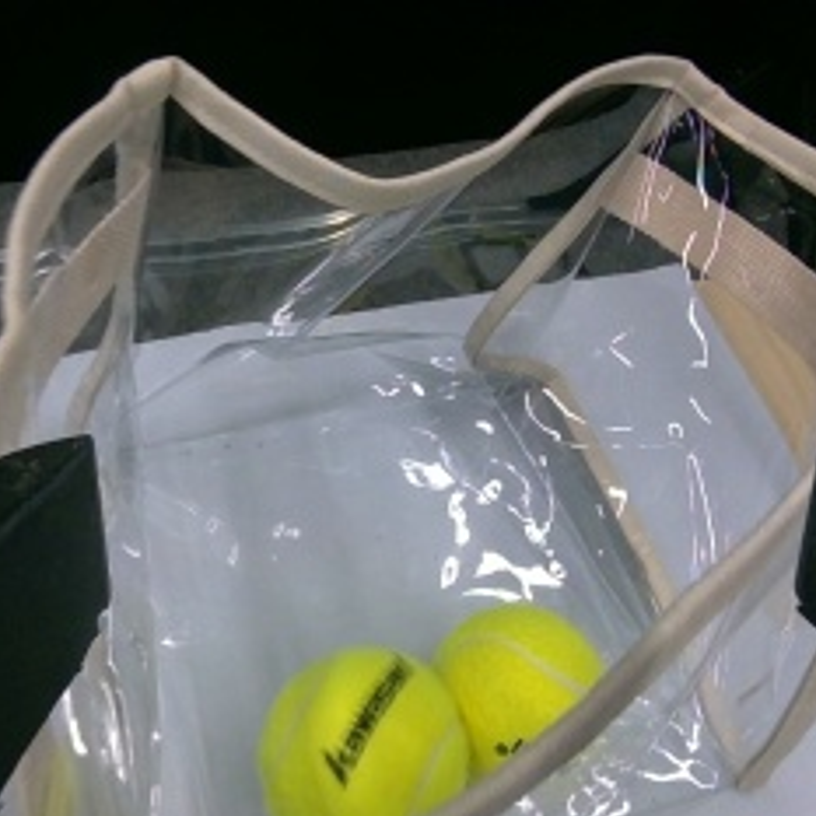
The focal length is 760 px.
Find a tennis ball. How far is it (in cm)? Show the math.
Position in the image: (365, 751)
Edges: (264, 786), (448, 701)
Span in pixels = √((448 - 264)² + (786 - 701)²) = 203 px
Actual span ≈ 6.4 cm
Distance = focal length × actual span / span in pixels = 760 × 6.4 / 203 = 24.0 cm
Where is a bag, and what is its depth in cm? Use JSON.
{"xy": [457, 383], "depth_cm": 39.2}
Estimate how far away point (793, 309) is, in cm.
28.3
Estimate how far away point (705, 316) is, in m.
0.438
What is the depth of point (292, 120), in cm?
113.7
